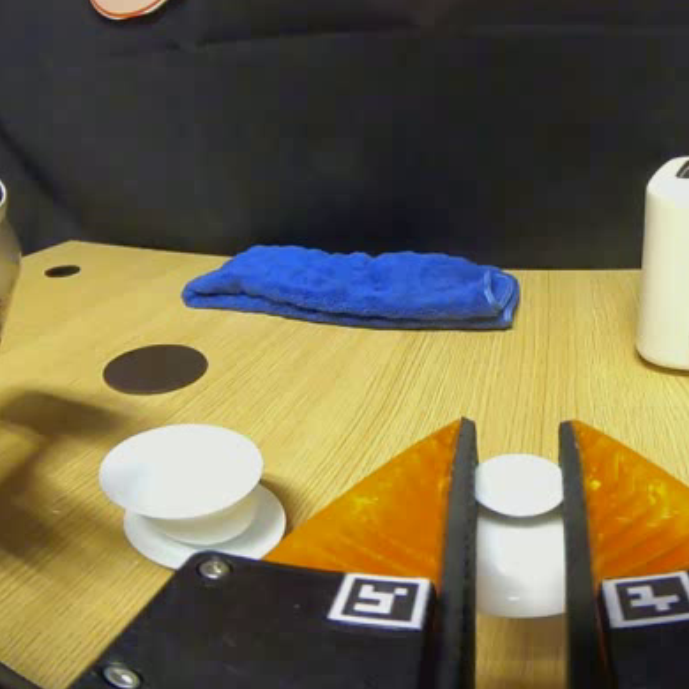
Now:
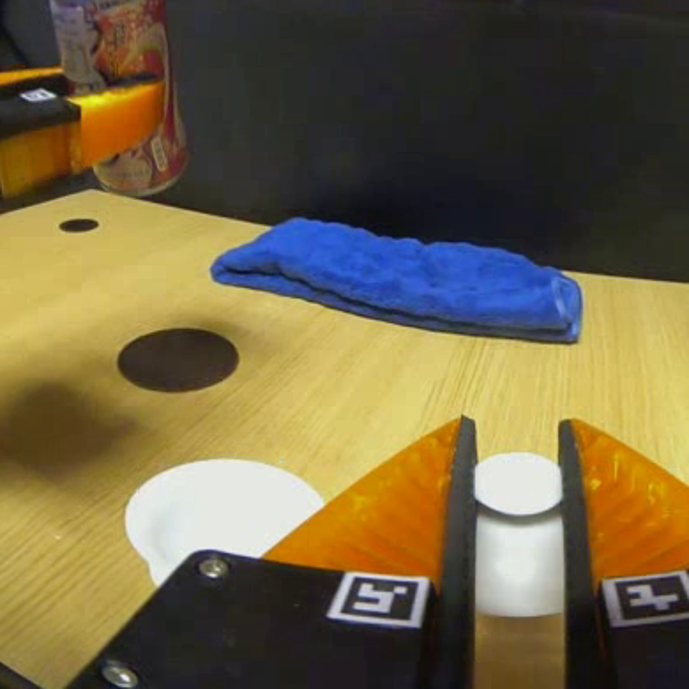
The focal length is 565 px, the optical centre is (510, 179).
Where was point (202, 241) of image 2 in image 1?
[172, 274]
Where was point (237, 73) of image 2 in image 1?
[189, 116]
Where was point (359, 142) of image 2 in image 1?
[303, 168]
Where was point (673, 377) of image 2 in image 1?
[601, 351]
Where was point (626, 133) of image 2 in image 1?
[539, 134]
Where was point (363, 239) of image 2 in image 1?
[316, 257]
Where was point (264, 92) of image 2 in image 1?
[214, 131]
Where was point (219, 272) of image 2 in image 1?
[189, 297]
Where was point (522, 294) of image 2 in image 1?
[456, 289]
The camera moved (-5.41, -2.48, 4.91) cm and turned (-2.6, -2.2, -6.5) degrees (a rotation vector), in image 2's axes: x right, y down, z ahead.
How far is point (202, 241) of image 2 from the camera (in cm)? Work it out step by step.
In image 1: (172, 274)
Lens distortion: too large to triangulate
Depth by eye ~ 61.4 cm
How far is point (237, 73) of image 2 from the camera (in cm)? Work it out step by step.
In image 1: (189, 116)
Lens distortion: too large to triangulate
Depth by eye ~ 63.4 cm
